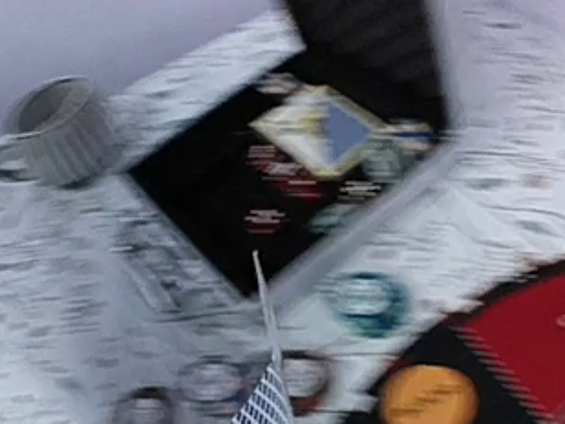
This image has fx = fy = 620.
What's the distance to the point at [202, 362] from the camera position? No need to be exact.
Close to 0.39 metres.
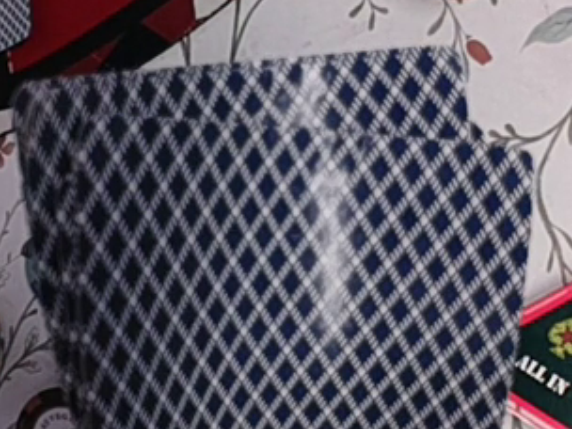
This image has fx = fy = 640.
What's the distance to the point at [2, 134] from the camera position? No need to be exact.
Close to 0.23 metres.
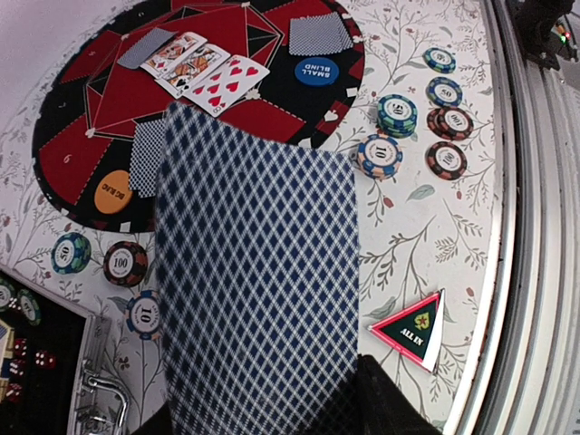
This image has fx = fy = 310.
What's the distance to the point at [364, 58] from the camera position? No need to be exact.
Close to 0.32 metres.
